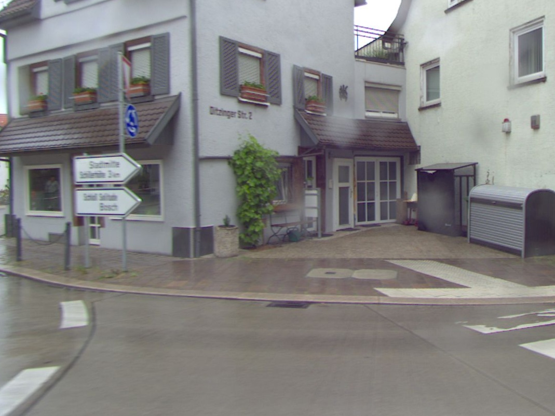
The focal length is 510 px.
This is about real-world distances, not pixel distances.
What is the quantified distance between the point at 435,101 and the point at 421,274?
7883 millimetres

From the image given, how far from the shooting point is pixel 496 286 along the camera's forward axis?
7.52 m

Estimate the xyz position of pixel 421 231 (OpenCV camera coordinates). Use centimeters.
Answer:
(395, 63, 1363)

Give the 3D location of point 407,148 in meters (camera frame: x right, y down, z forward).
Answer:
(4.14, -1.82, 15.77)

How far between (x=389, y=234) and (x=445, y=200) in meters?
1.75

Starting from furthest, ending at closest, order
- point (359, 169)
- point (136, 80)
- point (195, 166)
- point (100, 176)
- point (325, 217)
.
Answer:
point (359, 169) → point (325, 217) → point (136, 80) → point (195, 166) → point (100, 176)

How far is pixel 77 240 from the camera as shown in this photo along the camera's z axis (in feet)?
43.7

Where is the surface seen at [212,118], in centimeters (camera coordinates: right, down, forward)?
(-134, -184, 1112)

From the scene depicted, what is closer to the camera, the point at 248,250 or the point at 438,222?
the point at 248,250

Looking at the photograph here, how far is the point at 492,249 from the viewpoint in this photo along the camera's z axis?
10.7 meters

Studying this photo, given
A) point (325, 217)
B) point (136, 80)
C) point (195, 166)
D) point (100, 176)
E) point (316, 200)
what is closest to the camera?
point (100, 176)

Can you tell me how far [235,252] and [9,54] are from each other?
865 centimetres

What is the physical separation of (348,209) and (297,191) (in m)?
2.50

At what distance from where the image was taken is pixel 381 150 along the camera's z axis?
15483 millimetres

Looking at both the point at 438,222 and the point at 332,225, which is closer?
the point at 438,222

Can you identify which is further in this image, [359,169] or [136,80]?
[359,169]

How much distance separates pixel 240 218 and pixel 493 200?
560cm

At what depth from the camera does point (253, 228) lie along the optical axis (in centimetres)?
1154

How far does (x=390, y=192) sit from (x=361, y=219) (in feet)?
5.80

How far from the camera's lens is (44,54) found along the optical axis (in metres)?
13.7

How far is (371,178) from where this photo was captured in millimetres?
16209

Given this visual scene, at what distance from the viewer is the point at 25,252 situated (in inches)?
573

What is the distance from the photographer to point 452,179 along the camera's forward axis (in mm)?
13853
